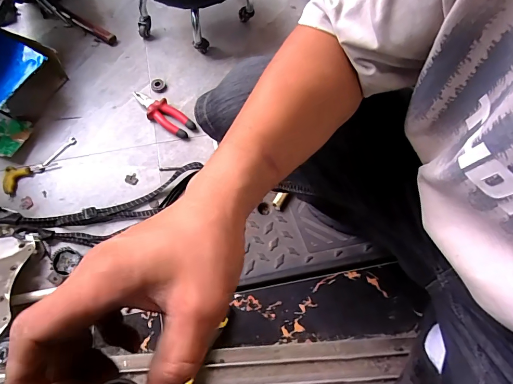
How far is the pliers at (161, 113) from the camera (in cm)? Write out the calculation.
Edges: (133, 92), (188, 138)
True size parallel to the image plane ≈ 18.5 cm
Size in pixels = √((188 − 133)² + (138 − 92)²) = 72 px
Focal length ≈ 340 px
Depth = focal length × true size ÷ size in pixels = 340 × 18.5 ÷ 72 = 87.4 cm
